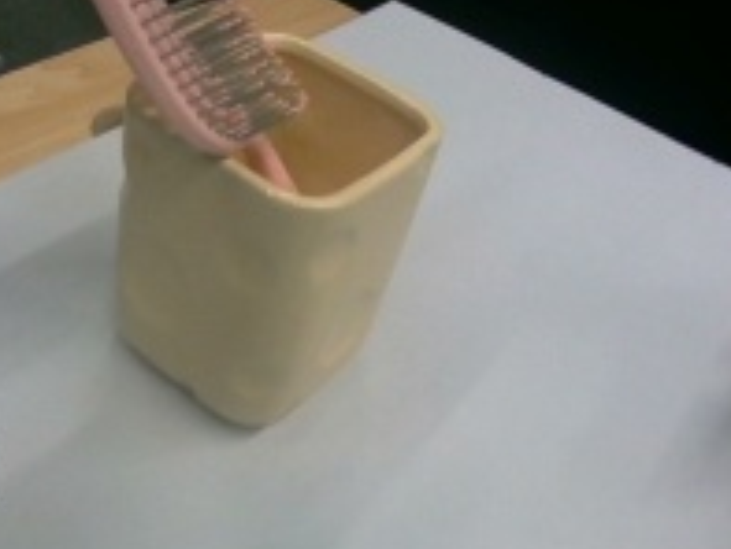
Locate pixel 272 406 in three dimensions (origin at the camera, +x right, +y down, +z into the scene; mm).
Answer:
(-33, 47, 281)

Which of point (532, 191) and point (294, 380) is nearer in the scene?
point (294, 380)

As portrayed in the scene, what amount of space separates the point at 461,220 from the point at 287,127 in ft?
0.474

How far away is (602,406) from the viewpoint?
13.84 inches

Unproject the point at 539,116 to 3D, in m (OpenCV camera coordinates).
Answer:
(0.109, -0.100, 0.529)

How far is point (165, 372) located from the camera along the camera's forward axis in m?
0.300

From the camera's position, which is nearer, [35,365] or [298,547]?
[298,547]

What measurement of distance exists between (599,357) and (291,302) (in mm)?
186

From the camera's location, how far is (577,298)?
15.85 inches

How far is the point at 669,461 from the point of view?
0.339m

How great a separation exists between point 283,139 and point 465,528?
0.523 feet

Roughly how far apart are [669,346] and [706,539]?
104 mm

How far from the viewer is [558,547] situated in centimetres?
29.2

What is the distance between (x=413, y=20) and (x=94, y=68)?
0.233 m

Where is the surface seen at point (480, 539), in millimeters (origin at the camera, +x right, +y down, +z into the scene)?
(40, 94, 285)

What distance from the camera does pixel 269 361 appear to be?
0.263 m

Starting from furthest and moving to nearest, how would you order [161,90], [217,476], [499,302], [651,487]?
[499,302] → [651,487] → [217,476] → [161,90]

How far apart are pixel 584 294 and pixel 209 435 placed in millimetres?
208

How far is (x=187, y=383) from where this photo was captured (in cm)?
28.9

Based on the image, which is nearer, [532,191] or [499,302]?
[499,302]

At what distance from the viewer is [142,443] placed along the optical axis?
0.275m

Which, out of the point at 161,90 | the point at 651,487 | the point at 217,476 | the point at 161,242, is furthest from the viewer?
the point at 651,487

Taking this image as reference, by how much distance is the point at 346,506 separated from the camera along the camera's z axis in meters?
0.280
